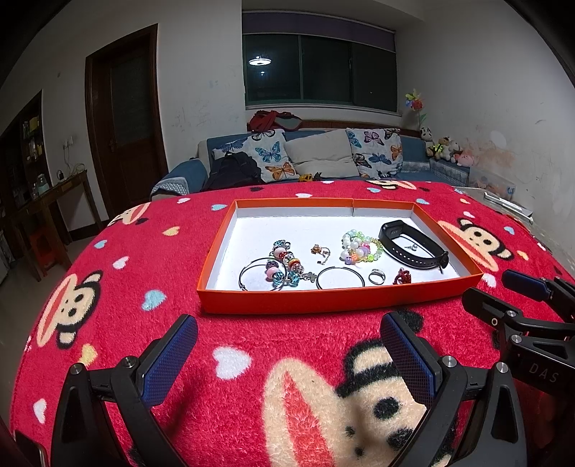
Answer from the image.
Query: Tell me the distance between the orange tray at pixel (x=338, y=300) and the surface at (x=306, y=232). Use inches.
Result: Best guess: 5.5in.
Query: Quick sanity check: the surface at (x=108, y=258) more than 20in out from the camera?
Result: nope
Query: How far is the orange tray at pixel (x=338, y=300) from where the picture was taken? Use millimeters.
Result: 179mm from the camera.
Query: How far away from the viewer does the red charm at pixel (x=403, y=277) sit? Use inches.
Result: It's 8.2in away.
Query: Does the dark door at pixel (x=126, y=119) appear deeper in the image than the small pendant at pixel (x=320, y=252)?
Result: yep
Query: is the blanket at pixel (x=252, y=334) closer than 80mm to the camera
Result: nope
